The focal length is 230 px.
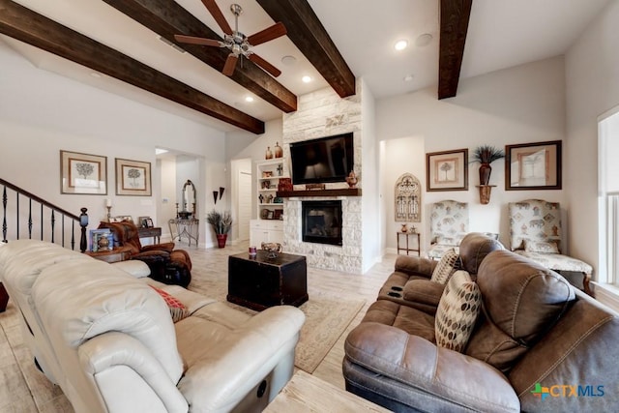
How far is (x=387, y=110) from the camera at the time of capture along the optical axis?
4.60m

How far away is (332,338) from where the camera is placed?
208cm

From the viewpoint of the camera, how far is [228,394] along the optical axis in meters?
0.82

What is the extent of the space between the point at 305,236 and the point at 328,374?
300 cm

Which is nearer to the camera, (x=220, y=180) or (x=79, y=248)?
(x=79, y=248)

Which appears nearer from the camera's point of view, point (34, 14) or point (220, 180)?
point (34, 14)

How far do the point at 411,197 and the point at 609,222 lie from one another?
2.76m

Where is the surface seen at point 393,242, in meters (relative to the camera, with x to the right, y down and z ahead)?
(1.90, 0.81, 5.32)

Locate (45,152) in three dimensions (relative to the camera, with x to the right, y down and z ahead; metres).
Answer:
(-4.17, -0.86, 3.71)

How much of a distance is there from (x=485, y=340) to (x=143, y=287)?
1.37 metres

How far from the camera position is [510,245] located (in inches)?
139

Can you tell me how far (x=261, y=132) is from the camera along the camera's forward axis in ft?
19.8

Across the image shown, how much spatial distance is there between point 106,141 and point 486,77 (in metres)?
6.68

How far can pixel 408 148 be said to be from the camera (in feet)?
16.9

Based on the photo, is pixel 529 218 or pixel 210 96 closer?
pixel 529 218

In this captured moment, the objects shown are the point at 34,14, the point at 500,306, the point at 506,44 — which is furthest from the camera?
the point at 506,44

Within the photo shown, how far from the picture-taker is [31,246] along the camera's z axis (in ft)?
4.15

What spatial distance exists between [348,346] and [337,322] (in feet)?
4.81

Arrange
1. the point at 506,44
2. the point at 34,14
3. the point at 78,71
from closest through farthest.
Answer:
the point at 34,14 → the point at 506,44 → the point at 78,71

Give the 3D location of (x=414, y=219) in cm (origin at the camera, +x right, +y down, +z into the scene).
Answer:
(226, 27, 504)

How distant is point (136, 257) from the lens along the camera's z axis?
2992 millimetres

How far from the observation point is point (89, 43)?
9.82ft

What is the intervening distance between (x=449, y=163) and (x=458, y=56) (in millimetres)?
1679
